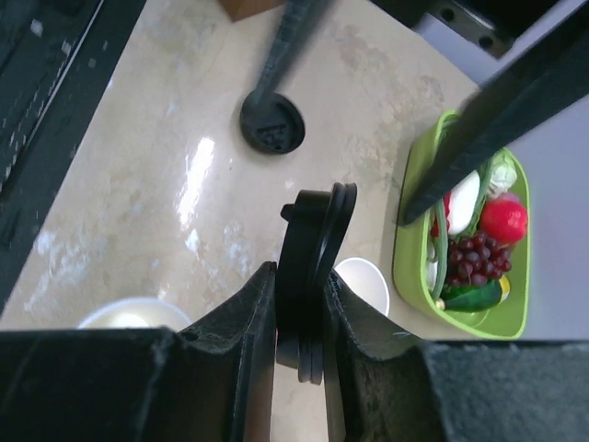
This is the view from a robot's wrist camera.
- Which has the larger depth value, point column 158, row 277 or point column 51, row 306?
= point column 158, row 277
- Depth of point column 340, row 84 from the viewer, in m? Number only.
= 0.586
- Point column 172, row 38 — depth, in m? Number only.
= 0.444
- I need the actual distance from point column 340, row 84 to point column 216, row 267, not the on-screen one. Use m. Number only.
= 0.361
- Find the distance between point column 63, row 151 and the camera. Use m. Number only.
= 0.361
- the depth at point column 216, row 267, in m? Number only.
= 0.425
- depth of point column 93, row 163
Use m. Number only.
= 0.374
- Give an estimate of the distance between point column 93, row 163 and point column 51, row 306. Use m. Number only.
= 0.146
